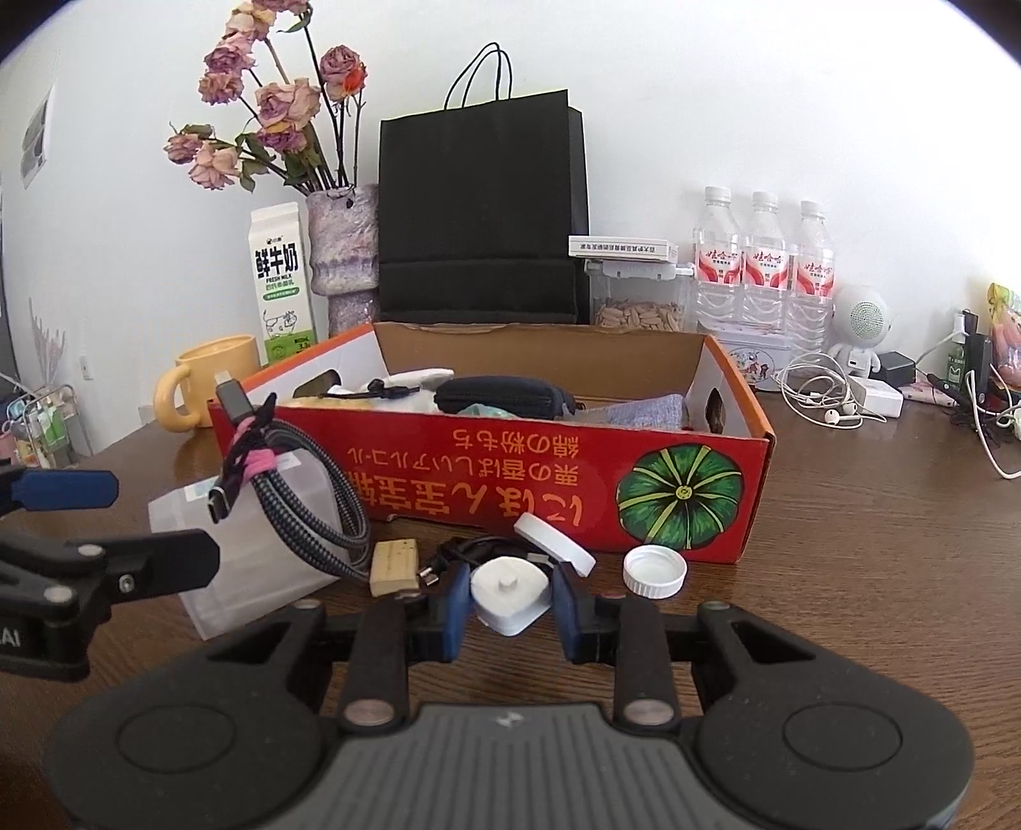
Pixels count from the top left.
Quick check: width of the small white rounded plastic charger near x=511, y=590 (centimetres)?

Approximately 2.2 cm.

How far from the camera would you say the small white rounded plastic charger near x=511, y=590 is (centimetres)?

13.0 cm from the camera.

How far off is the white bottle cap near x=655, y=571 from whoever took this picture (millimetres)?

Estimated at 211 mm.

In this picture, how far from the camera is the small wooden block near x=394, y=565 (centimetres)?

Depth: 21.5 cm.

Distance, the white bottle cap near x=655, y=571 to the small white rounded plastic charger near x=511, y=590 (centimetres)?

About 10.6 cm, straight-line.

